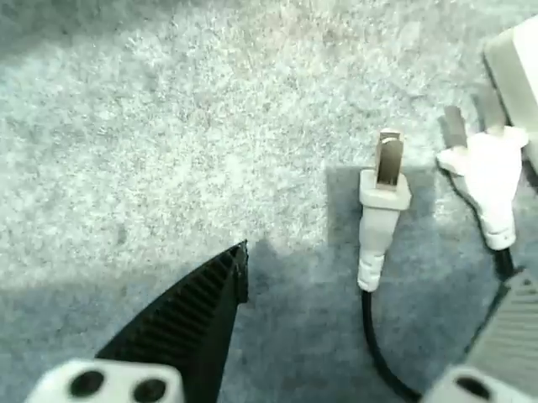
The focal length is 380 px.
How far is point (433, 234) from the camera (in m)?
0.130
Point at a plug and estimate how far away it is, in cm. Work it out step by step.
Pixel: (383, 192)
Opposite edges: (383, 261), (386, 130)
Size in pixels = √((386 − 383)² + (261 − 130)²) = 131 px
Physical size ≈ 4.6 cm
Distance = focal length × physical size ÷ size in pixels = 380 × 4.6 ÷ 131 = 13.3 cm
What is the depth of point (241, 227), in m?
0.132
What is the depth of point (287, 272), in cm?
13.7
